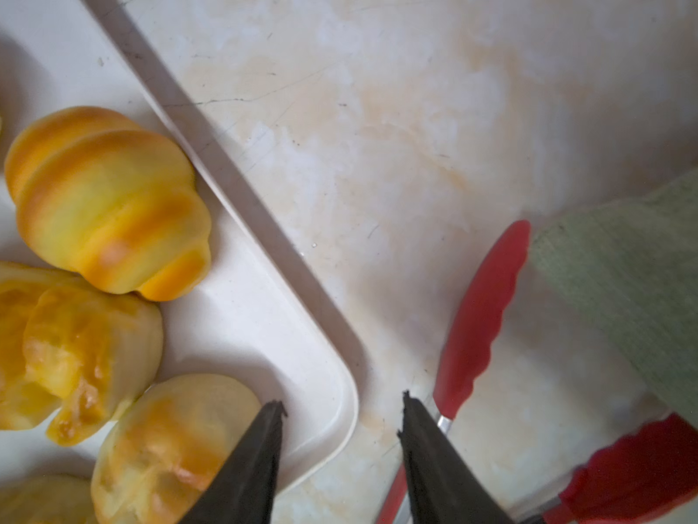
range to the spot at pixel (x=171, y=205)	12.2 centimetres
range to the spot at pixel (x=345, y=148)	15.3 centimetres
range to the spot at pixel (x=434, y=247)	16.0 centimetres
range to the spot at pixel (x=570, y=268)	11.2 centimetres
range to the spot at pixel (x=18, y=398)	11.8 centimetres
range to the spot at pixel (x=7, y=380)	11.4 centimetres
